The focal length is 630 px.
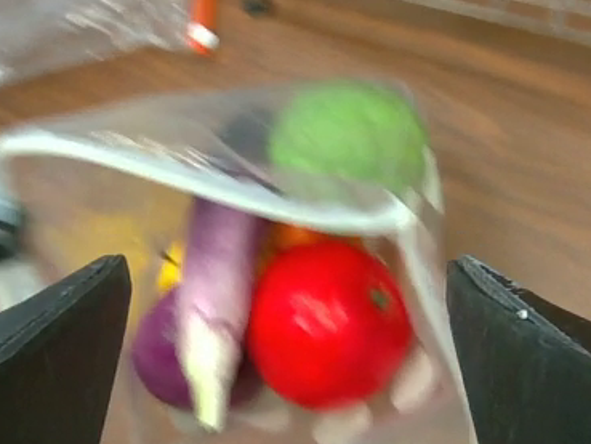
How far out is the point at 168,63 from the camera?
52.5 cm

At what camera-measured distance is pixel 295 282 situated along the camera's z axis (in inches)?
11.18

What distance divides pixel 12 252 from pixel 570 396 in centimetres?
15.1

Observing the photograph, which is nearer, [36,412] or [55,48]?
[36,412]

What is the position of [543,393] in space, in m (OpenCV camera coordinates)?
(0.036, 0.025, 0.092)

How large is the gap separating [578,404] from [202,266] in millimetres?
217

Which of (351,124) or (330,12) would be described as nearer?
(351,124)

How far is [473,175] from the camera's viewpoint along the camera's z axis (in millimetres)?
422

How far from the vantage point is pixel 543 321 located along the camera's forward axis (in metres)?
0.102

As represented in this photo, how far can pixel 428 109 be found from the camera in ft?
1.453

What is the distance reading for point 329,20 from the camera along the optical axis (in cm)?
48.6

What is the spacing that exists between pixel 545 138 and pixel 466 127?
0.051 meters

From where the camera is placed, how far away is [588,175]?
1.307ft

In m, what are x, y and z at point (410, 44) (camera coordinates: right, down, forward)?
(0.085, -0.131, 0.459)

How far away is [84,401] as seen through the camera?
4.65 inches

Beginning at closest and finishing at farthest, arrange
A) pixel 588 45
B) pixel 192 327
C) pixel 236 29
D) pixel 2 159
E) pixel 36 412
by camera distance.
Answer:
pixel 36 412, pixel 2 159, pixel 192 327, pixel 588 45, pixel 236 29

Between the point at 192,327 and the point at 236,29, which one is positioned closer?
the point at 192,327

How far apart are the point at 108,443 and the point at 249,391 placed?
203mm

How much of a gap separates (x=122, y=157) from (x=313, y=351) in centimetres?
15.0

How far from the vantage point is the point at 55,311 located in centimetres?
10.6

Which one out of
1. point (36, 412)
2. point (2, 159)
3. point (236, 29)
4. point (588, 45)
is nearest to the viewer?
point (36, 412)

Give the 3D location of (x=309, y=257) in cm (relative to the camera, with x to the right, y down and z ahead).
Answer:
(0.7, 1.6, 29.1)

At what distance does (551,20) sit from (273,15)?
0.211 meters
